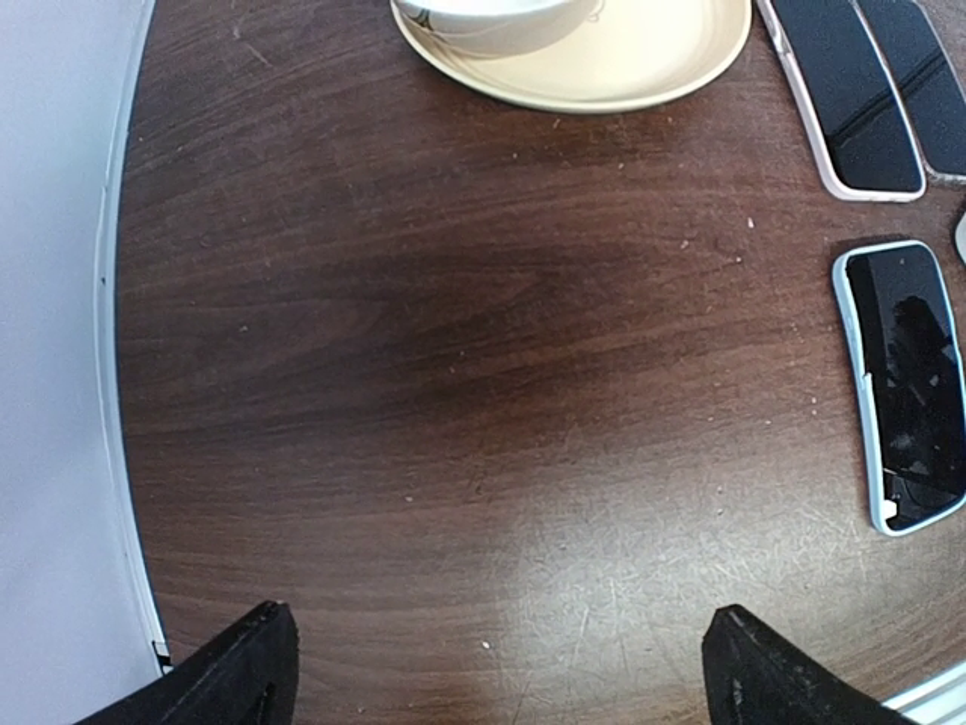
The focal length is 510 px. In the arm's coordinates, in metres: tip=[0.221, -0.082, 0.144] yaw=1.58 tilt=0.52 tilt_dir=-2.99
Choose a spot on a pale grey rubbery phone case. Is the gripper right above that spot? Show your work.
Pale grey rubbery phone case: at (880, 505)
Spot straight below the gripper: (524, 519)
Offset right in the image ≈ 0.184 m
Offset up in the image ≈ -0.002 m
Image right, in the arm's axes = (cos(yaw), sin(yaw)) = (cos(1.58), sin(1.58)) = (-0.009, 1.000)
Image up, in the arm's axes = (-sin(yaw), cos(yaw)) = (-1.000, -0.009)
Move = offset right · image right + offset up · image up = 0.184 · (-0.009, 1.000) + (-0.002) · (-1.000, -0.009) = (0.000, 0.184) m
Goal = tip + move = (0.221, -0.082) + (0.000, 0.184) = (0.221, 0.102) m
Distance to move = √(0.000² + 0.184²) = 0.184 m
Lined up (within 0.02 m)? 0.184 ≥ 0.02, so no
